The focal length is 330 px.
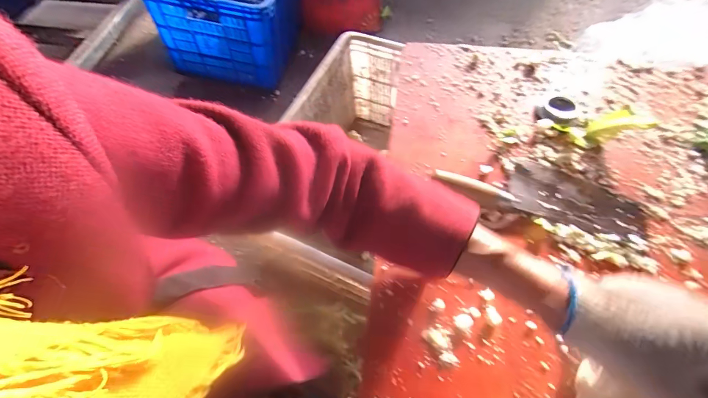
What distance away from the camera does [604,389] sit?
0.929 ft

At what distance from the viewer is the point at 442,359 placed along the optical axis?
34.1 centimetres

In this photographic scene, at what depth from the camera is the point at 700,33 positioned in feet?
2.77

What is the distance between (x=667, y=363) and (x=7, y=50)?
0.38 metres

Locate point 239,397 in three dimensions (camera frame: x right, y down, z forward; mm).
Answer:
(-110, 192, 322)

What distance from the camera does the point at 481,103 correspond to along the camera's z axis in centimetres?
51.4

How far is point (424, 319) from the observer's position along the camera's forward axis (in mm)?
360

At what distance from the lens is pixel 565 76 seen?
51.9 centimetres

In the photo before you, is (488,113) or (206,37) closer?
(488,113)

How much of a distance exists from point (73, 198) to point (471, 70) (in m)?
0.56

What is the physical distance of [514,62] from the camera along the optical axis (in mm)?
553

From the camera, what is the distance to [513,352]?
34.4 centimetres

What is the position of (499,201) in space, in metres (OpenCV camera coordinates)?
(0.179, 0.003, 0.412)

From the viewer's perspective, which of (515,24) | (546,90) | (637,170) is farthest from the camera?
(515,24)

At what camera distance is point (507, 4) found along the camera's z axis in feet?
3.80

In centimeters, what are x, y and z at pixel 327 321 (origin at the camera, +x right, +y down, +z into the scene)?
(-5.5, 25.6, 69.9)

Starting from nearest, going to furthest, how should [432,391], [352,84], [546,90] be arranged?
[432,391] < [546,90] < [352,84]

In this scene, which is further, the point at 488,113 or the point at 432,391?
the point at 488,113

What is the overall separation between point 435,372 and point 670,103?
533mm

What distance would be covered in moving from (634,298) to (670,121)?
406 mm

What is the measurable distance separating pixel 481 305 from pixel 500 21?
1.09 m

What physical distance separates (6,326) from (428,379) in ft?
1.06

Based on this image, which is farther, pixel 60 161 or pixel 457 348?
pixel 457 348
